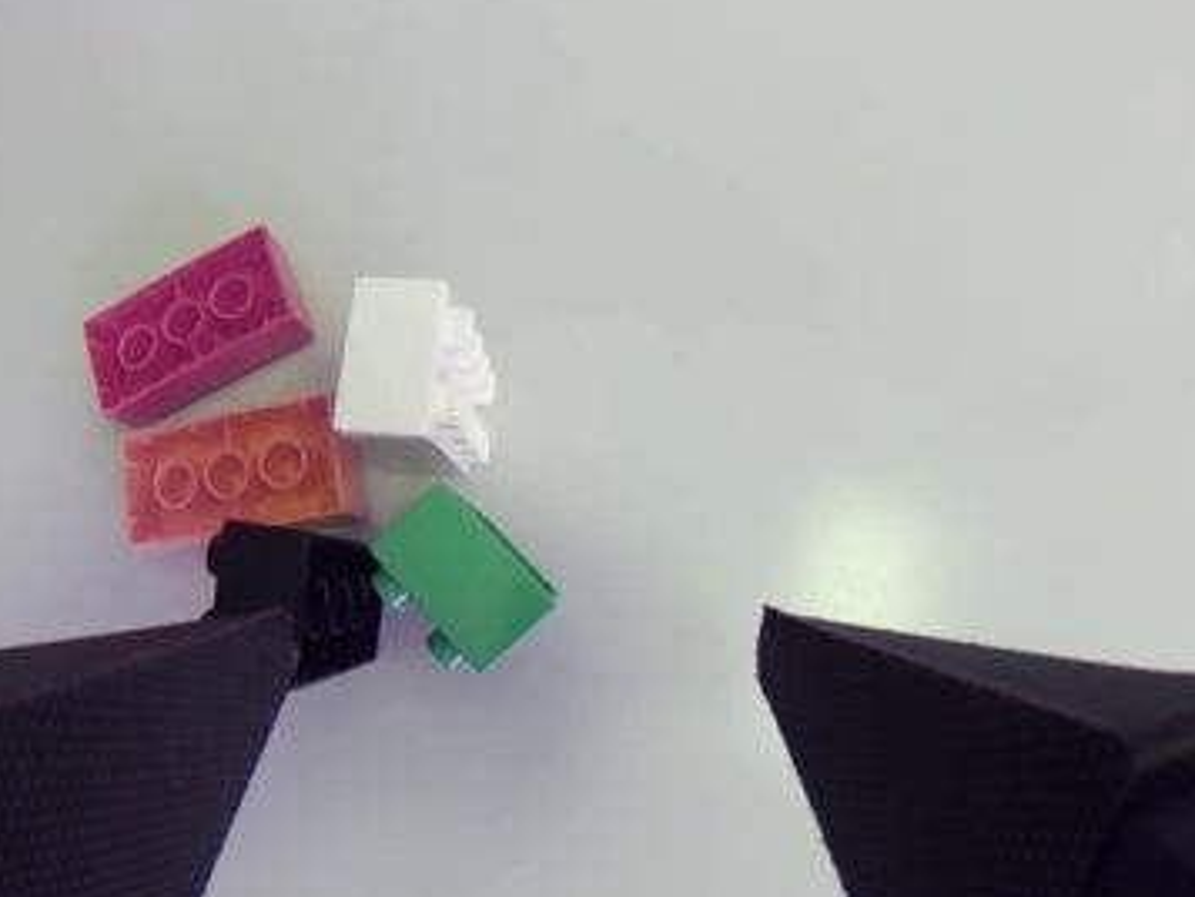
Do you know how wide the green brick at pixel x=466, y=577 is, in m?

0.021 m

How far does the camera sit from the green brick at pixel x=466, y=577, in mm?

135 mm

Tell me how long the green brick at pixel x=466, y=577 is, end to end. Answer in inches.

1.2 in

